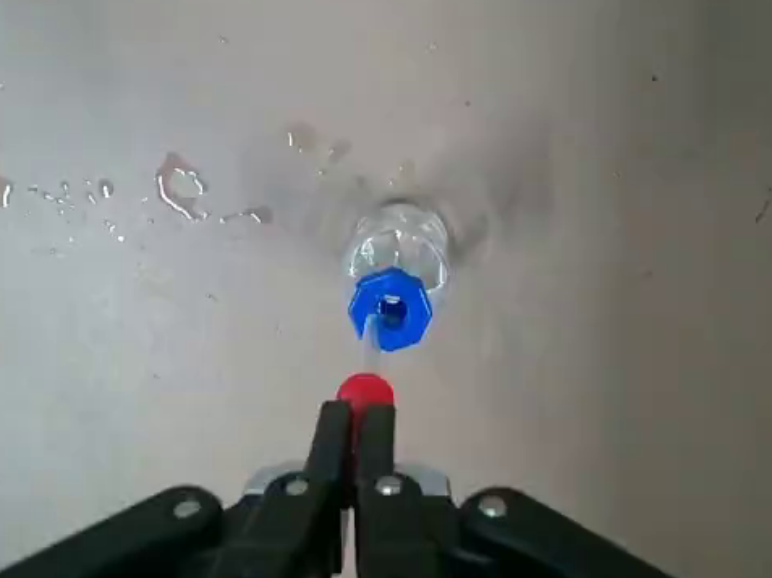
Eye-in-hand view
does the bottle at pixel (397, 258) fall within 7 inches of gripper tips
Yes.
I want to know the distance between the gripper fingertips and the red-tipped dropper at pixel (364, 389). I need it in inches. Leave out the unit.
0.4
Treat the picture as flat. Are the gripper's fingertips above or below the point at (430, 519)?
Above.
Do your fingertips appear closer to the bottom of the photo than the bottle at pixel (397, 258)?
Yes.
